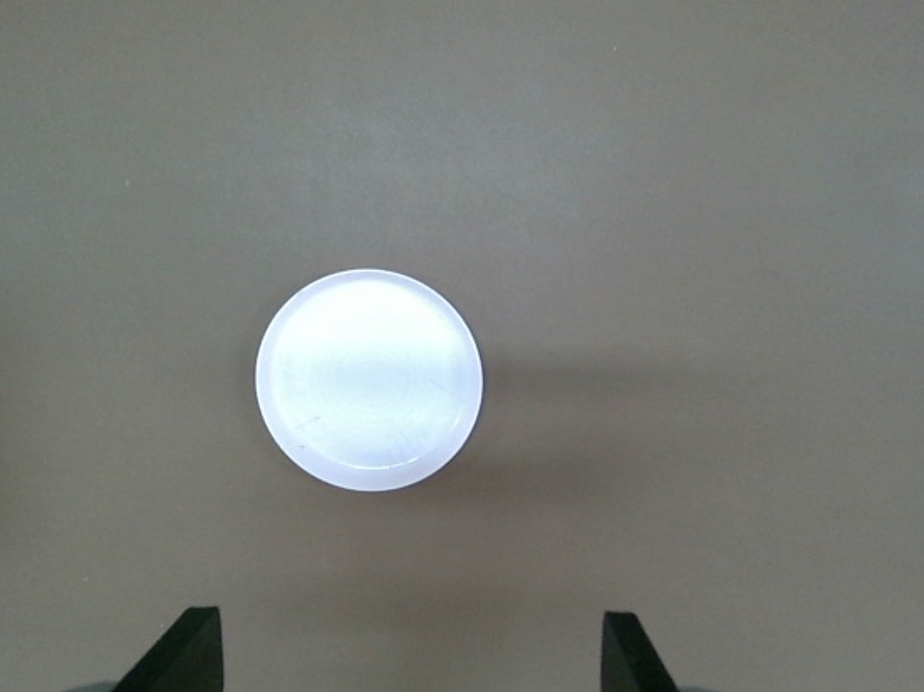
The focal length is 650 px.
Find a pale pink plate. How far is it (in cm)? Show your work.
Position in the image: (371, 377)
Opposite edges: (255, 381), (483, 381)
Size in the image = 483 - 255 = 228 px
Physical size ≈ 18.6 cm
Distance = focal length · physical size / size in the image = 650 · 18.6 / 228 = 53.0 cm
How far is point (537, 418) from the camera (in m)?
0.55
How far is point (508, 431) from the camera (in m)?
0.55
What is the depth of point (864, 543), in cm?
57.4
